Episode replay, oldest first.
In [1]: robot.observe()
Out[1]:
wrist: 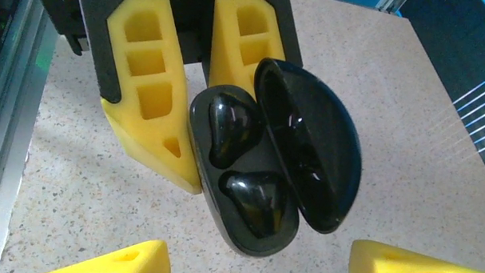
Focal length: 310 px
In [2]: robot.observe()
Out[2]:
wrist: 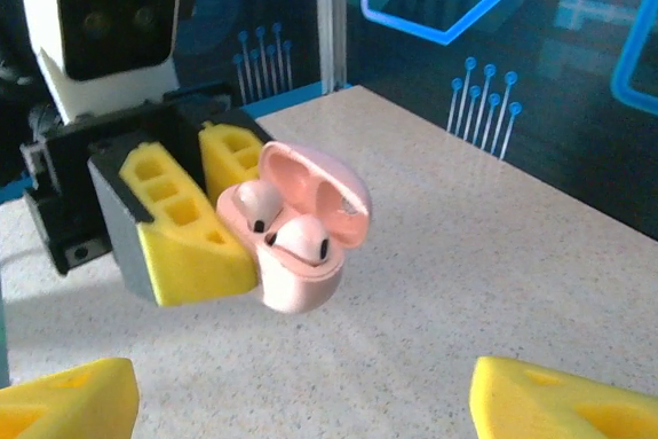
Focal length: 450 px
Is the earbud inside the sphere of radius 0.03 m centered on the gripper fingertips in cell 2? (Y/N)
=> N
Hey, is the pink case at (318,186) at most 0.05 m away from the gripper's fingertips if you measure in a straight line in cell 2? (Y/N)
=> N
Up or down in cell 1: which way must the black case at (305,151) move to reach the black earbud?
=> down
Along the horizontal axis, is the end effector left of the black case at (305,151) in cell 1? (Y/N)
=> Y
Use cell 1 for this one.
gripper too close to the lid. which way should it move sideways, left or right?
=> left
